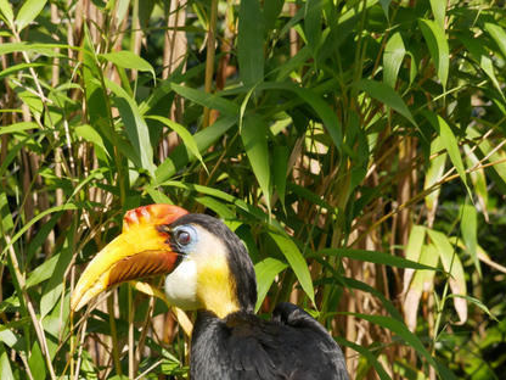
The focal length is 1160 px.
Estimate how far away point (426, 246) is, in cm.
176.6
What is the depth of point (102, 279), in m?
1.38
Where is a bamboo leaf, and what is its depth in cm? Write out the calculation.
Pixel: (376, 258)
Endpoints: (319, 250), (439, 269)
Apparent size = √((439 - 319)² + (269 - 250)²) = 121 px
True size ≈ 15.0 cm
Depth = focal length · true size / apparent size = 1160 · 15.0 / 121 = 143.8 cm
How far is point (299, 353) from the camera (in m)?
1.35
